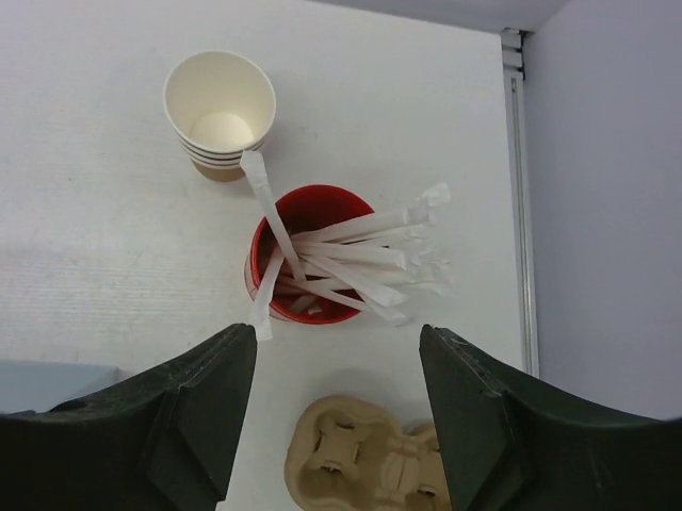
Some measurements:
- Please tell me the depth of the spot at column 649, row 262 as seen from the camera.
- 422 mm
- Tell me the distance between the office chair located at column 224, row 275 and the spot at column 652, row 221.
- I don't see an office chair.
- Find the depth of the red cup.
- 335 mm
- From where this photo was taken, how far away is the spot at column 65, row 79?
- 426 mm
